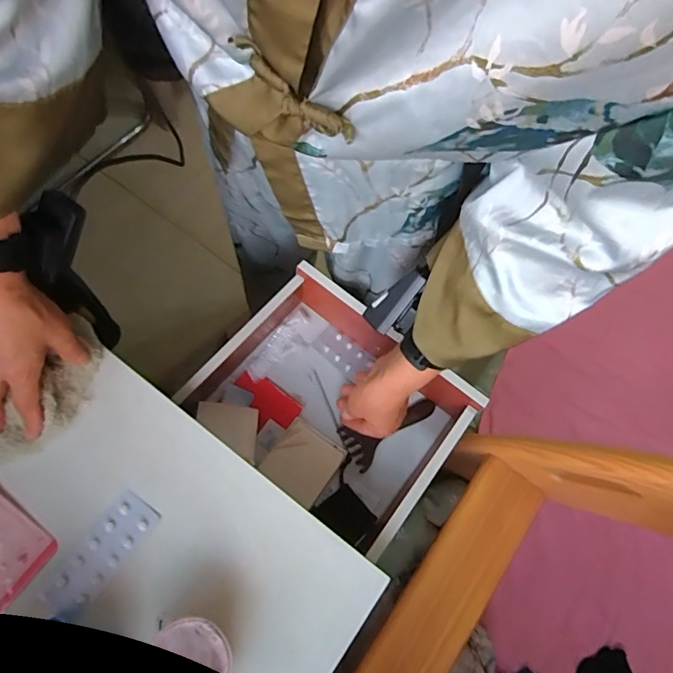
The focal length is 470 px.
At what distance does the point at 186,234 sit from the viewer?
4.403ft

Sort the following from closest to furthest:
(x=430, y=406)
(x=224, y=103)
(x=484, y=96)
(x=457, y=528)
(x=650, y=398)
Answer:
(x=484, y=96) < (x=224, y=103) < (x=457, y=528) < (x=430, y=406) < (x=650, y=398)

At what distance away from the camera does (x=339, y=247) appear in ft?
1.498

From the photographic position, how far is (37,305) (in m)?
0.375

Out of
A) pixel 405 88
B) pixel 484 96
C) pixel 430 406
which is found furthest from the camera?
pixel 430 406

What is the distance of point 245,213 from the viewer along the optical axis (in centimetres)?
65.2

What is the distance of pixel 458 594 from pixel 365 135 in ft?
1.484

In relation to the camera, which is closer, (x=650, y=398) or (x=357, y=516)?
(x=357, y=516)

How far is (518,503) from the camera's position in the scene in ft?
1.691

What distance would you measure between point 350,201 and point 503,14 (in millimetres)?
216

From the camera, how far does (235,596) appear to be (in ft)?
1.391

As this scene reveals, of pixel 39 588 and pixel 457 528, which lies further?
pixel 457 528

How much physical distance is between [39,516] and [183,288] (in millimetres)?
989

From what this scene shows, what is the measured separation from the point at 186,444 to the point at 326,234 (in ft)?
0.824

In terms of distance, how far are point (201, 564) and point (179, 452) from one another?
0.349 feet

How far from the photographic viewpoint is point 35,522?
1.414 feet

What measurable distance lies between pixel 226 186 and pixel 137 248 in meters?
0.788

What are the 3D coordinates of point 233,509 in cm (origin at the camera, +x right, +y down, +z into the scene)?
(-10.1, 16.9, 46.0)

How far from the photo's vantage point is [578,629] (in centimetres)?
67.6

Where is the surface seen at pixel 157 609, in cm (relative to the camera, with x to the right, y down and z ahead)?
(-15.6, 23.9, 41.2)

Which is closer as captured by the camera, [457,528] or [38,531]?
[38,531]

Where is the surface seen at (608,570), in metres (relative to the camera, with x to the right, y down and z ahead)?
(0.406, 0.350, 0.703)

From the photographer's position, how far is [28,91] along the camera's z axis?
0.281 m
